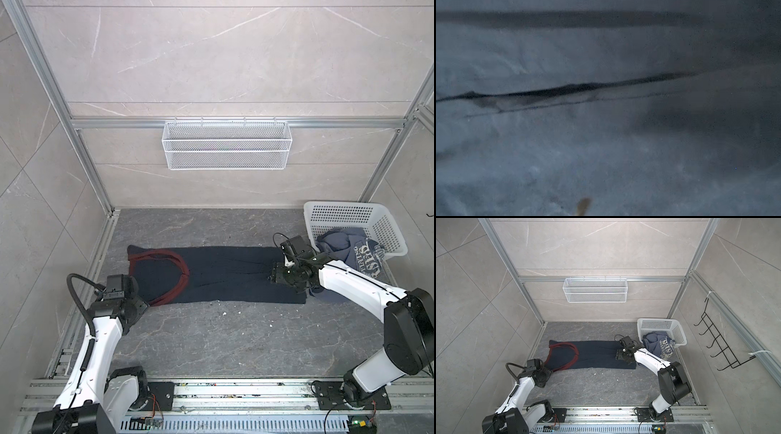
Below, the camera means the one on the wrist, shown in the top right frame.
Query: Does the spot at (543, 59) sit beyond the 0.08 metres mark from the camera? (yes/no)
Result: yes
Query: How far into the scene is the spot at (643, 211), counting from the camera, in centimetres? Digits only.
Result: 15.7
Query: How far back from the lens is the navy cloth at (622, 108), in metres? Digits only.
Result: 0.148
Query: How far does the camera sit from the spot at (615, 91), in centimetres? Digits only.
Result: 15.3
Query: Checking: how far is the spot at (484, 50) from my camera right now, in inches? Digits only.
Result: 7.4
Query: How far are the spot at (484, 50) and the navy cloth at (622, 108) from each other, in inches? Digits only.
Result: 4.2
